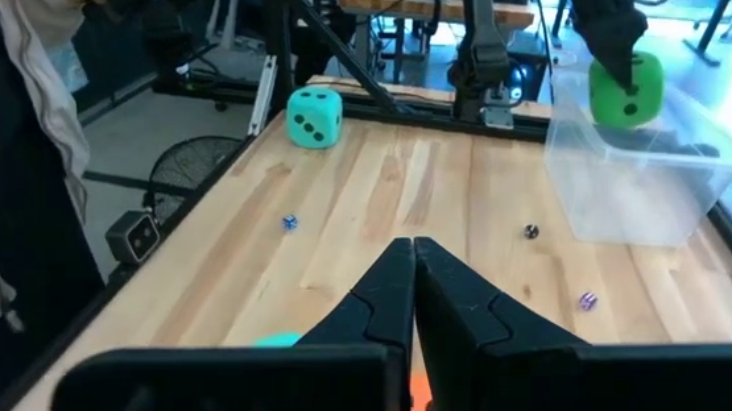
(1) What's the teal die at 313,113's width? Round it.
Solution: 0.09 metres.
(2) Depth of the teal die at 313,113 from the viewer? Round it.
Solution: 0.70 metres.
